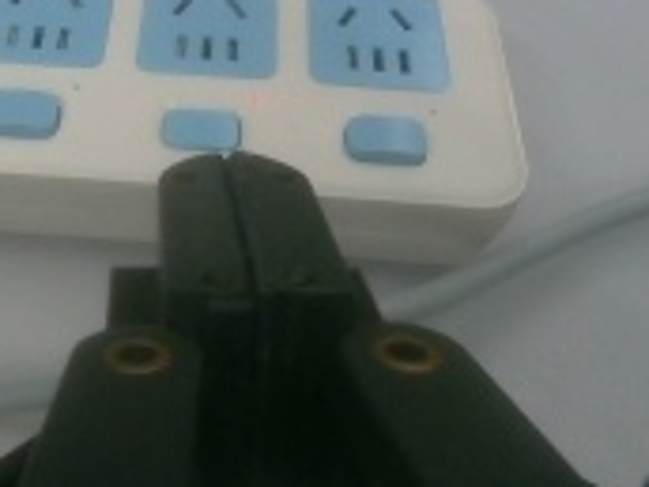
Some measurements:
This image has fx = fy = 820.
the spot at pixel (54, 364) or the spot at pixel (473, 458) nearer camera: The spot at pixel (473, 458)
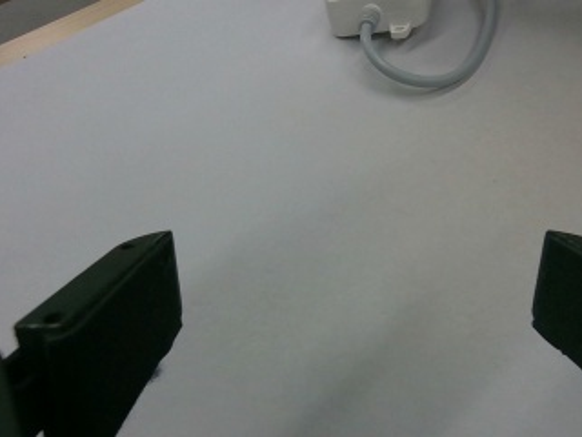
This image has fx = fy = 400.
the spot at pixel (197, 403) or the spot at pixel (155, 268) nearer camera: The spot at pixel (155, 268)
